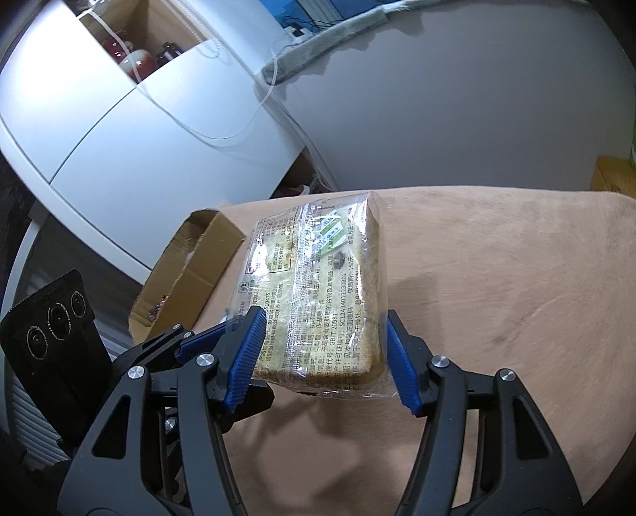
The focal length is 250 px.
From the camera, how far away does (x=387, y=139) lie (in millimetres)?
649

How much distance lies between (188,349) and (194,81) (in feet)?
2.217

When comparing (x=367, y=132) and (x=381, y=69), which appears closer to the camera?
(x=381, y=69)

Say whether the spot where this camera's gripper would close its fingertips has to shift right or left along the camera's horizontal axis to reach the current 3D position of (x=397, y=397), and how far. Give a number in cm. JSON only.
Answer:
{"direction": "right", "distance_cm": 5.4}

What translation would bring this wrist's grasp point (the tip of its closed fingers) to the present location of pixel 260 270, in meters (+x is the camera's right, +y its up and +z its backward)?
(-0.038, 0.025, -0.021)

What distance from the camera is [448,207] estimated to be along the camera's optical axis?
0.211 metres

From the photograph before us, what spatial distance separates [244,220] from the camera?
42.5 centimetres

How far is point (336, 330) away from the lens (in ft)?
0.349

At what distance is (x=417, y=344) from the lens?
0.280 ft

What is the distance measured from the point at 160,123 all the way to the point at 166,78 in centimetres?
13.7

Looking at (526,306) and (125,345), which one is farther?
(125,345)

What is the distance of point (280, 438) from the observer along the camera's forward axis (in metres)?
0.165

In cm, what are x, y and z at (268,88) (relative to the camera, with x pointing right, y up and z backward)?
(-15.9, 50.9, -62.8)

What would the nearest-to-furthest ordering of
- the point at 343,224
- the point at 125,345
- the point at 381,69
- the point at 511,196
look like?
the point at 343,224 → the point at 511,196 → the point at 381,69 → the point at 125,345

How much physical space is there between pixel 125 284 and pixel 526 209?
0.806m

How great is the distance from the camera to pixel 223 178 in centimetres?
60.2

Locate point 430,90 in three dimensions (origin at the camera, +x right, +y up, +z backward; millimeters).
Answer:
(269, 391, -455)

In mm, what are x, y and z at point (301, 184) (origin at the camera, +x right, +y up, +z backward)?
(-68, 249, -889)

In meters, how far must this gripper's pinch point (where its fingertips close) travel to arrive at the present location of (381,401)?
0.087

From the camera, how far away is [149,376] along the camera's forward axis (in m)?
0.064

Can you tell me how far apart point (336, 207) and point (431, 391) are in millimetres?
115

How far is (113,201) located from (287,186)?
0.625 metres

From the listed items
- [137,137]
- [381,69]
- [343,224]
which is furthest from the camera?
[381,69]

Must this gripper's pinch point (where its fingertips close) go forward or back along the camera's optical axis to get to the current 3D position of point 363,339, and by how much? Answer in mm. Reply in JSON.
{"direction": "back", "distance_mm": 30}

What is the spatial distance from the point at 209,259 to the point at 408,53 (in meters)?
0.595

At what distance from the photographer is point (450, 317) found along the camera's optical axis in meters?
0.158

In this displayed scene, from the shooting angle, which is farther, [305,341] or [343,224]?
[343,224]
